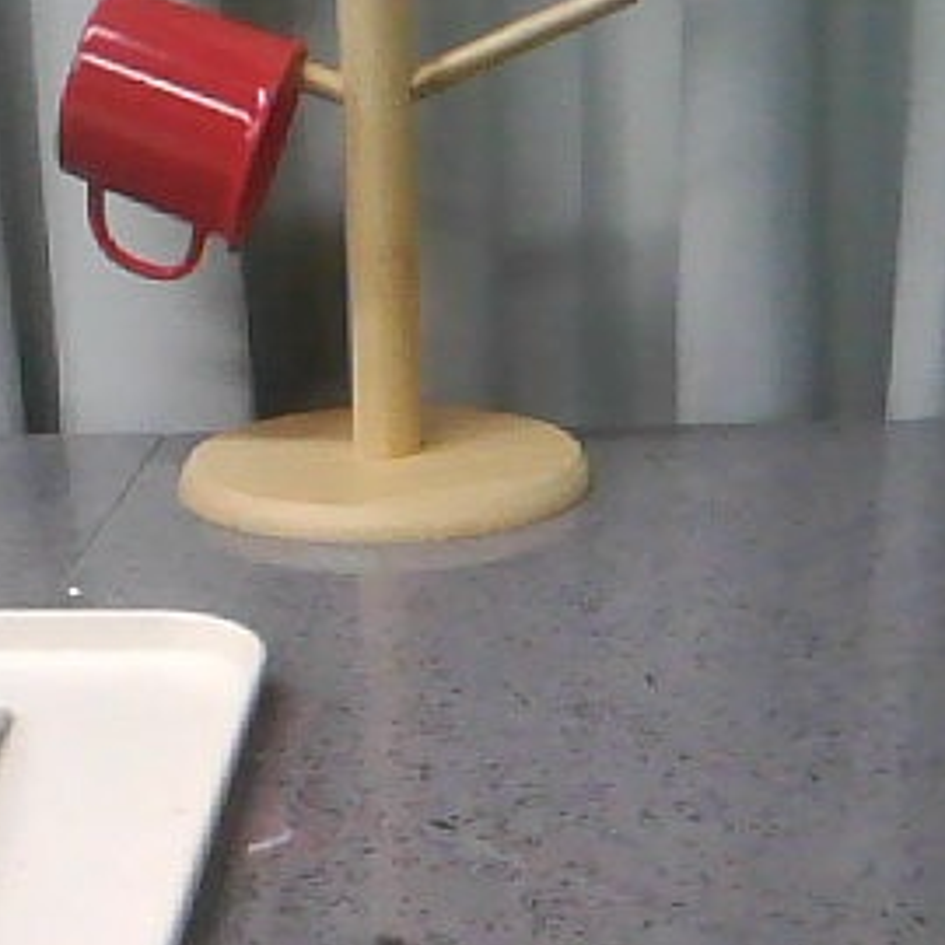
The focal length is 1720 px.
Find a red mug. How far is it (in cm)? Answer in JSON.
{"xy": [180, 96], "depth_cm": 56.3}
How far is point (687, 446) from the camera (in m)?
0.672
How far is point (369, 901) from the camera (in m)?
0.347
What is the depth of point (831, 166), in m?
0.669
